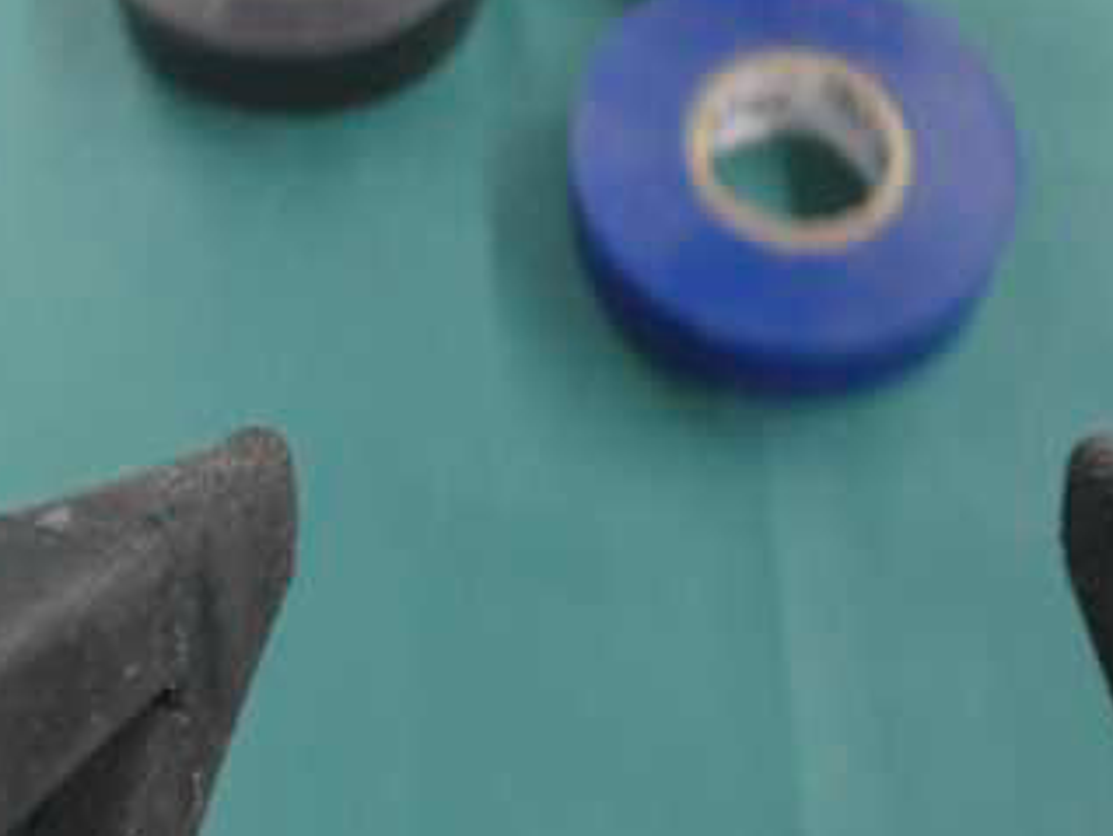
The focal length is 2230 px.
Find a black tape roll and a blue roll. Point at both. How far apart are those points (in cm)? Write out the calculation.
Black tape roll: at (334, 26), depth ≈ 37.0 cm
Blue roll: at (761, 302), depth ≈ 35.1 cm
Gap across the image ≈ 8.4 cm
Depth gap = 37.0 − 35.1 = 1.9 cm
Straight-line distance = √(gap across the image² + depth gap²) = √(8.4² + 1.9²) = 8.6 cm
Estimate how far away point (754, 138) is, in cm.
38.4
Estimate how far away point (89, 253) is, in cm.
36.7
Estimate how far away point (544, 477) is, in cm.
35.5
